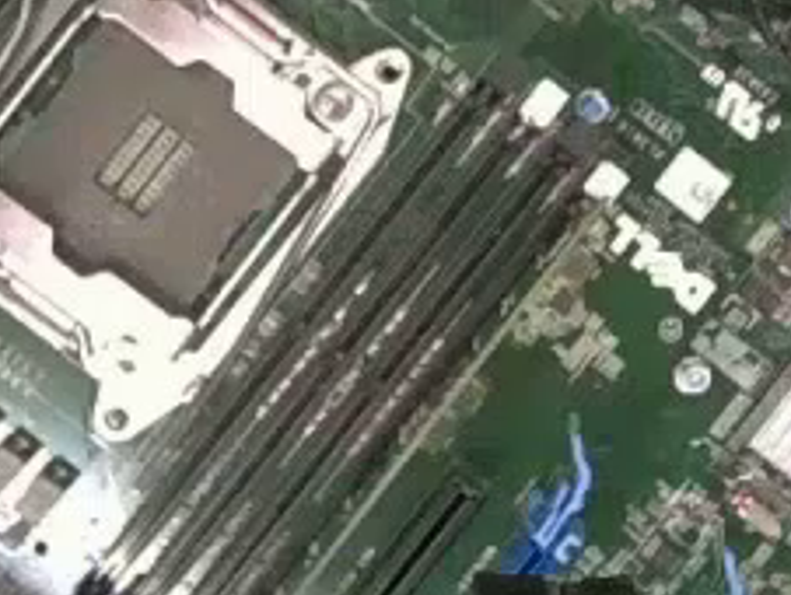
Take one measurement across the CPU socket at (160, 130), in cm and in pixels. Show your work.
Real span ~ 8.6 cm
Opposite edges: (16, 315), (261, 1)
Apparent span = sqrt((261 - 16)**2 + (315 - 1)**2) = 398 px
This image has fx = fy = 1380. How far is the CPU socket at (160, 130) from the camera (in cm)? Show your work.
Distance from the camera = focal length * real span / apparent span = 1380 * 8.6 / 398 = 29.8 cm
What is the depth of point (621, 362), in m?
0.300
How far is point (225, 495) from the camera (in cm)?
29.7
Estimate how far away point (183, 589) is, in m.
0.297
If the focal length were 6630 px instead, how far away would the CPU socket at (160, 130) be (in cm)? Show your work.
Distance from the camera = focal length * real span / apparent span = 6630 * 8.6 / 398 = 143.3 cm
